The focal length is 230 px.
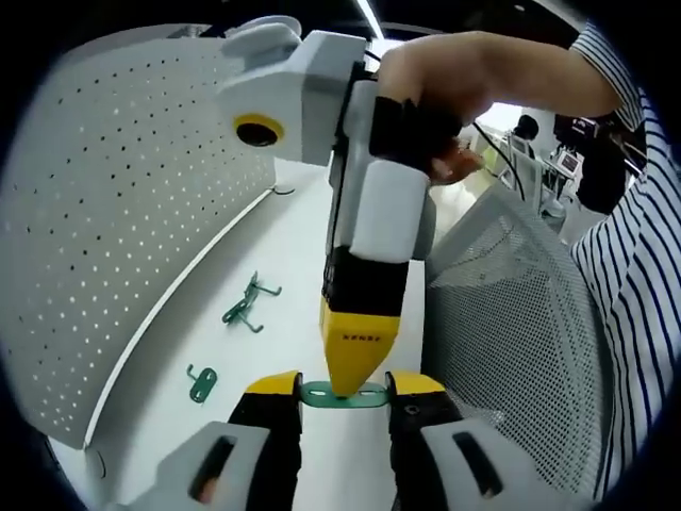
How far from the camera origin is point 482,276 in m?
0.256

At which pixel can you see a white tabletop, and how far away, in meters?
[286,266], 0.335 meters

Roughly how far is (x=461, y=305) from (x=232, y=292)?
0.319 metres

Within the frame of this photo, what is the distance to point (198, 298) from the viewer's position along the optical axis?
280 mm

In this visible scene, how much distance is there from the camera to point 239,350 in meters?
0.233

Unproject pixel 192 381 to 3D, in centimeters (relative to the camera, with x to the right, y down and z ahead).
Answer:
(-17.4, 13.5, 19.4)

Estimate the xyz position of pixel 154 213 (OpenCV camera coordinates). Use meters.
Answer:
(-0.256, -0.072, 0.223)

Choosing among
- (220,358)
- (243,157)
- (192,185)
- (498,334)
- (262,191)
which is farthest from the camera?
(262,191)

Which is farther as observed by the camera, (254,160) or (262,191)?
(262,191)

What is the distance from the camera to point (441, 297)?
310 millimetres

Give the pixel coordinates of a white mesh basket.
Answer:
(511, 320)

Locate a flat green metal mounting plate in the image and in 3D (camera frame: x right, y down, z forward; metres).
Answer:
(319, 400), at (-0.010, 0.063, 0.092)

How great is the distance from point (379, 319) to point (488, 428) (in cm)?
6.2

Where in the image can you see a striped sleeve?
[613, 72]

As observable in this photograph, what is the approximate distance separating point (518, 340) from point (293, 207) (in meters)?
0.454

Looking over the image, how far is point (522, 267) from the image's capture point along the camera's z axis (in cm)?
19.6

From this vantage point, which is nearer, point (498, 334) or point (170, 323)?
point (498, 334)

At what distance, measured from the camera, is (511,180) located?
4.597 feet

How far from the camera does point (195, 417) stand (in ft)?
0.539

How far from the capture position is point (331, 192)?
516 mm

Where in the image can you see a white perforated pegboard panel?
(128, 202)

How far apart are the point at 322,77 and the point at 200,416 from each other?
0.969 feet
